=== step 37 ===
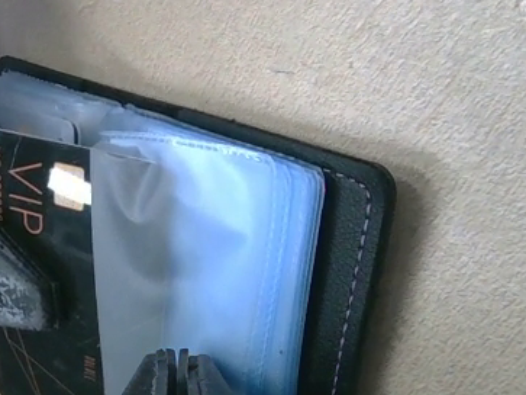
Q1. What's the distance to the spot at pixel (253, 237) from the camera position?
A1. Approximately 13.1 centimeters.

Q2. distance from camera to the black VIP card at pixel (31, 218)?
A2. Approximately 16.0 centimeters.

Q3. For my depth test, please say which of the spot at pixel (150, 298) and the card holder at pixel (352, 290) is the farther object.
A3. The spot at pixel (150, 298).

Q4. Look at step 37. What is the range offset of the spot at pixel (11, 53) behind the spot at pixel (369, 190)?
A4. Approximately 9.6 centimeters.

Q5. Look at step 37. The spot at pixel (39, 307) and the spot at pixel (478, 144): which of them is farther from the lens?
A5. The spot at pixel (39, 307).

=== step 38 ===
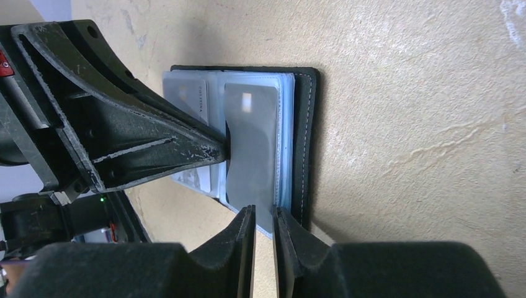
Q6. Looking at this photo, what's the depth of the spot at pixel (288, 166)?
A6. Approximately 14.3 centimeters.

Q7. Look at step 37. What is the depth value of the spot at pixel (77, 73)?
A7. Approximately 18.7 centimeters.

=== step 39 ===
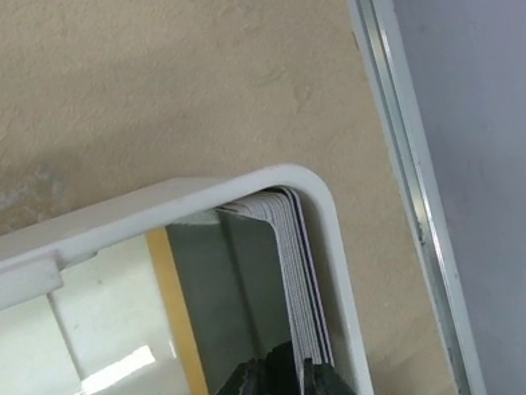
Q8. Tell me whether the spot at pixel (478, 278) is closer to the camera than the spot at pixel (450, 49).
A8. No.

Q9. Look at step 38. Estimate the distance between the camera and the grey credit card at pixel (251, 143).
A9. Approximately 16.3 centimeters.

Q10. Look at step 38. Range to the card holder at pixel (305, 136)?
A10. Approximately 13.6 centimeters.

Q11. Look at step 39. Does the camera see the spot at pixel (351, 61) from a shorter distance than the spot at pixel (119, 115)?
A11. No.

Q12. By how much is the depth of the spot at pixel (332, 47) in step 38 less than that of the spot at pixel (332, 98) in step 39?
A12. 9.6 centimeters.

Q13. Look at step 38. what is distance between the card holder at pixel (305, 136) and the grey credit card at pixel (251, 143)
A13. Approximately 4.0 centimeters.

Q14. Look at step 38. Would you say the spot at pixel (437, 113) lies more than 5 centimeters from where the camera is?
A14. Yes.

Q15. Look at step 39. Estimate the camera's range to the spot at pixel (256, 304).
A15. Approximately 15.7 centimeters.

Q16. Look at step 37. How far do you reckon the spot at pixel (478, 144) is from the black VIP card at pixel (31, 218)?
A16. Approximately 10.9 centimeters.

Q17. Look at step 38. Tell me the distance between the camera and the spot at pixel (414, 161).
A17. Approximately 10.6 centimeters.

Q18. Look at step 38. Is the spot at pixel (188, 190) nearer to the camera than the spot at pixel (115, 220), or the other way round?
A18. The spot at pixel (188, 190).

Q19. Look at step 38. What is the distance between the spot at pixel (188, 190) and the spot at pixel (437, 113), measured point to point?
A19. Approximately 21.9 centimeters.

